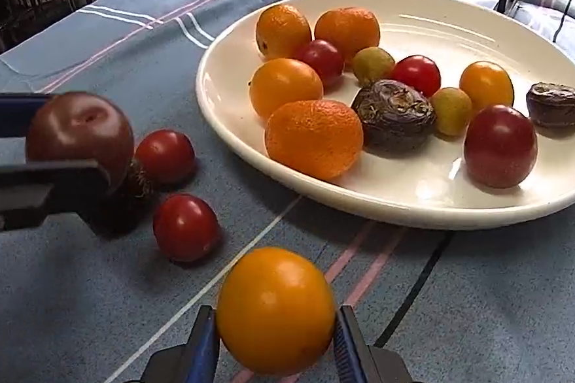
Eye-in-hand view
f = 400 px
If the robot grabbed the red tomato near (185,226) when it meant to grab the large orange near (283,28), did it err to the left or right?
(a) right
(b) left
b
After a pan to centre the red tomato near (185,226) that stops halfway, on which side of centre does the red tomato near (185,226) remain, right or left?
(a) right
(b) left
b
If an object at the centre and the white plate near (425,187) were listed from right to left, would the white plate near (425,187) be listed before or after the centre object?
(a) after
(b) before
b
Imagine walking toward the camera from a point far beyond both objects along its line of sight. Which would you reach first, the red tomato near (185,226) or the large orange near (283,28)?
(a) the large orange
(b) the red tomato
a
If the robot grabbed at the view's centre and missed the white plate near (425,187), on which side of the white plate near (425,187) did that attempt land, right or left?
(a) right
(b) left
b
